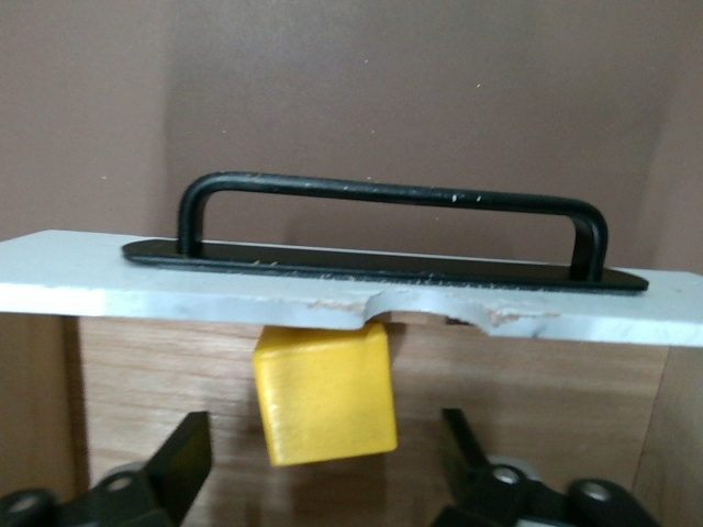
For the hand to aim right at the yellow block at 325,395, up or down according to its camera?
up
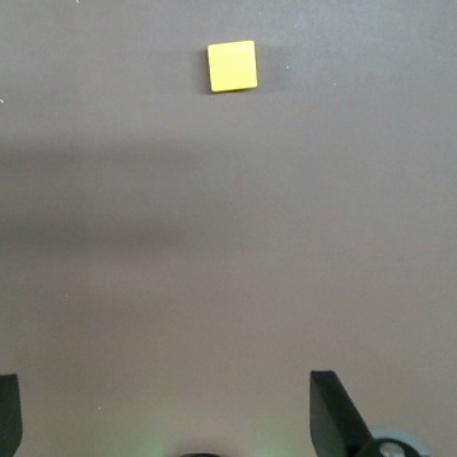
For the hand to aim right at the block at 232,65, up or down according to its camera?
up
